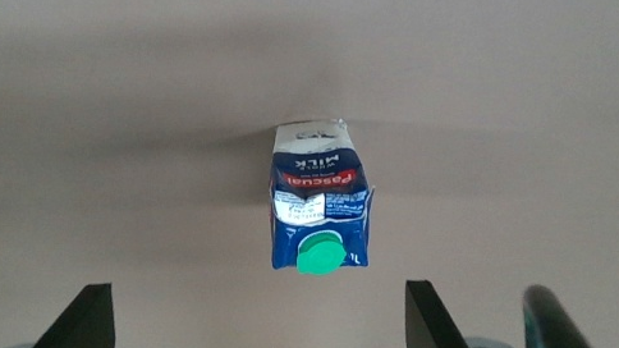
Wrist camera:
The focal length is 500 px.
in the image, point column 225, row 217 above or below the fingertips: above
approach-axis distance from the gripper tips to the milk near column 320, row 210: 16.9 cm
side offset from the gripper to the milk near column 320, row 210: right by 3.1 cm
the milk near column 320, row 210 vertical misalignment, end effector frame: down by 2.8 cm
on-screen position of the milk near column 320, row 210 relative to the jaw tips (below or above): above
